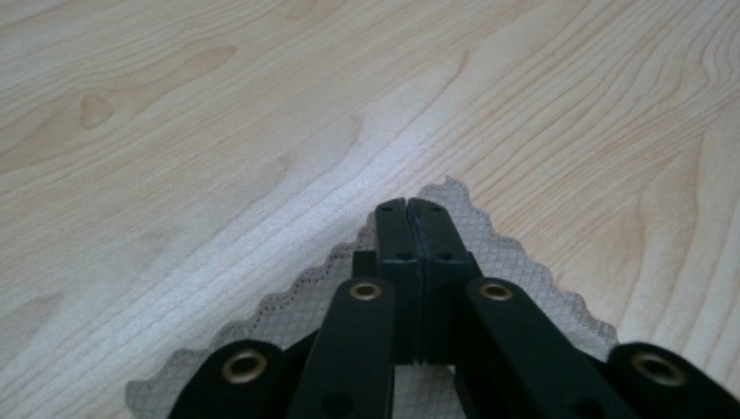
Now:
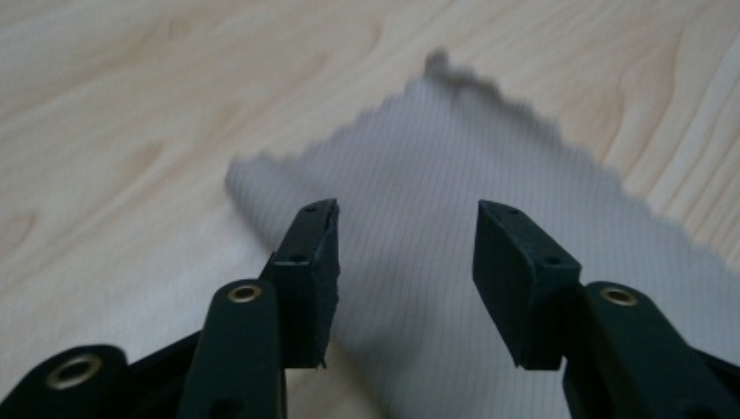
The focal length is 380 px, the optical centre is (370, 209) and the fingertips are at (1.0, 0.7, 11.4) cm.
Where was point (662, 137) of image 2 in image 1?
[689, 278]
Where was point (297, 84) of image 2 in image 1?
[252, 200]
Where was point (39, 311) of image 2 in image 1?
out of view
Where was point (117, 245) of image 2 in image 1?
out of view
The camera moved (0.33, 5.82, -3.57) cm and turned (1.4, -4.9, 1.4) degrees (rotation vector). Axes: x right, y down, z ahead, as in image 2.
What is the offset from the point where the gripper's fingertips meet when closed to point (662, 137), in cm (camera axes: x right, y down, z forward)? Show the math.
In image 1: (689, 278)
Lens distortion: small
Without the rotation = (689, 278) rotated by (-1.4, 4.9, -1.4) degrees = (753, 285)
Shift in y = 285 − 137 = 148 px
Pixels from centre = 285 − 209 = 76 px
Depth = (focal length × move down − pixels from centre × move ahead) / shift = (380 × 5.82 − 76 × (-3.57)) / 148 = (2211.6 − (-271.32)) / 148 = 2482.92 / 148 = 16.8 cm
Right of the camera ≈ 13.1 cm
Down from the camera ≈ -3.3 cm
From the fingertips = (right, down, depth) − fingertips = (13.1, -3.3, 16.8) − (1.0, 0.7, 11.4) = (12.1, -4.0, 5.4) cm
Would closing now pinch that exact spot? no
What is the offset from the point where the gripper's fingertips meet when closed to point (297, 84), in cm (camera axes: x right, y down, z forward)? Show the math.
In image 1: (252, 200)
Lens distortion: small
Without the rotation = (252, 200) rotated by (-1.4, 4.9, -1.4) degrees = (287, 212)
Shift in y = 212 − 84 = 128 px
Pixels from centre = 212 − 209 = 3 px
Depth = (focal length × move down − pixels from centre × move ahead) / shift = (380 × 5.82 − 3 × (-3.57)) / 128 = (2211.6 − (-10.71)) / 128 = 2222.31 / 128 = 17.4 cm
Right of the camera = (x − centre x) × depth / focal length = (297 − 370) × 17.4 / 380 = -3.3 cm
Down from the camera = (y − centre y) × depth / focal length = (84 − 209) × 17.4 / 380 = -5.7 cm
From the fingertips = (right, down, depth) − fingertips = (-3.3, -5.7, 17.4) − (1.0, 0.7, 11.4) = (-4.3, -6.4, 6.0) cm
Would closing now pinch that exact spot? no
